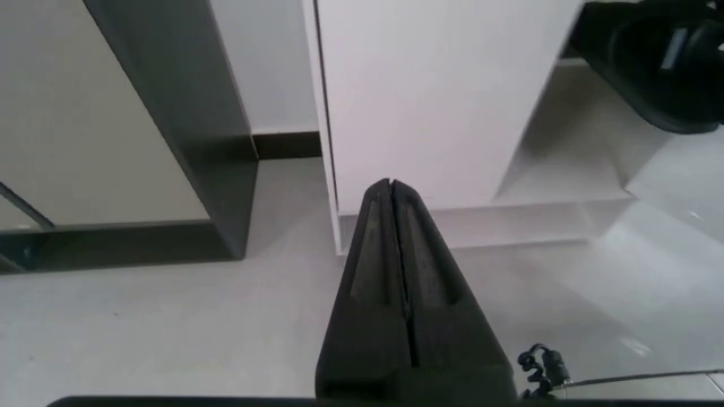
**What distance is the spot at pixel (354,195) from the camera at? In cm, please. Digits only.**
42.6

**Which is nearer in depth, the spot at pixel (372,96) or the spot at pixel (155,349)?**
spot at pixel (372,96)

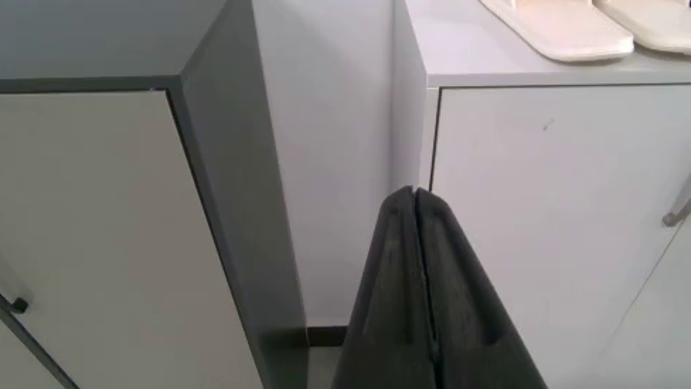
**What distance is the spot at pixel (293,113) from the camera at? In cm, please. Digits only.**
53.2

**Which is nearer in depth, the spot at pixel (31,55) or the spot at pixel (190,289)?**
spot at pixel (31,55)

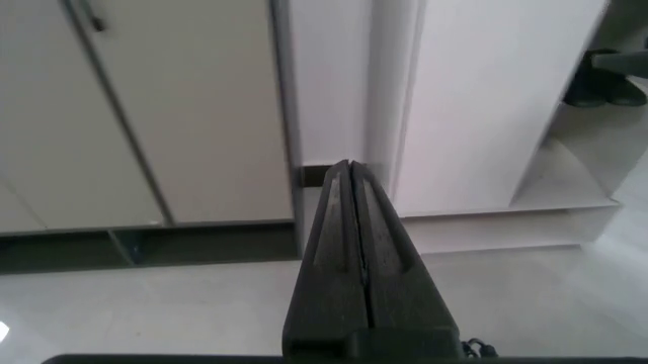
**What distance is the spot at pixel (611,288) from the camera at? In cm, please. Digits only.**
54.8

**Which is nearer in depth, the spot at pixel (540,74) or the spot at pixel (224,253)?**
spot at pixel (540,74)

